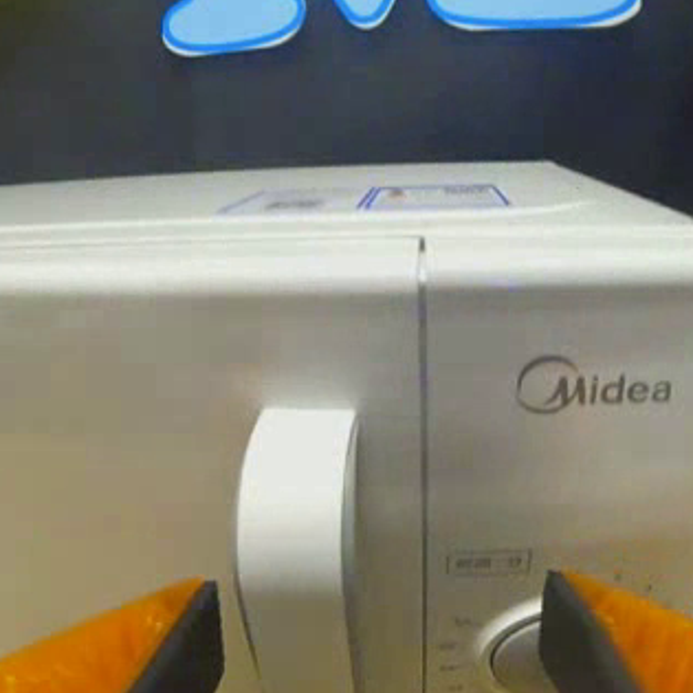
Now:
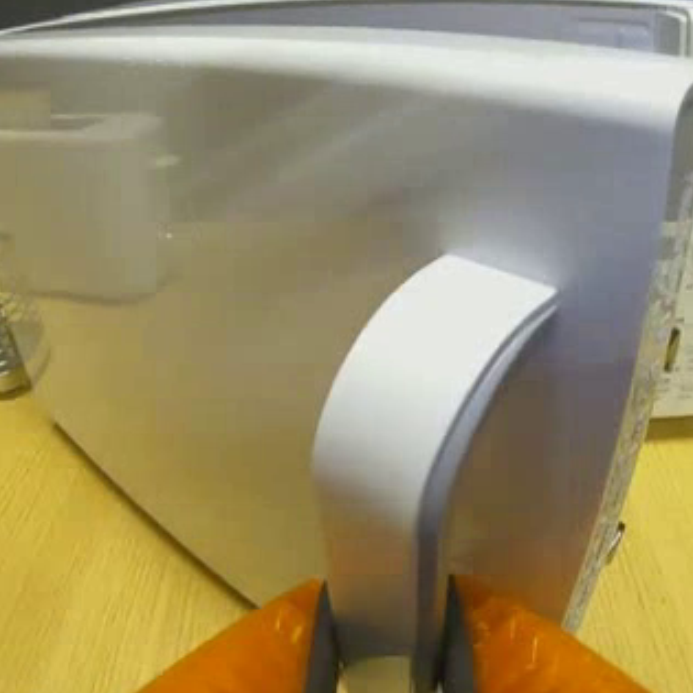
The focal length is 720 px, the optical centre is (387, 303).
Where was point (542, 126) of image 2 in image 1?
moved
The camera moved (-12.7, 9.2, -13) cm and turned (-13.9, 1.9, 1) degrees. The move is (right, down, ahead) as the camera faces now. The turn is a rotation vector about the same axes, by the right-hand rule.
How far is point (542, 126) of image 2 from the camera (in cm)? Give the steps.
In image 1: it moved, so can't triangulate
Depth ≈ 9.6 cm
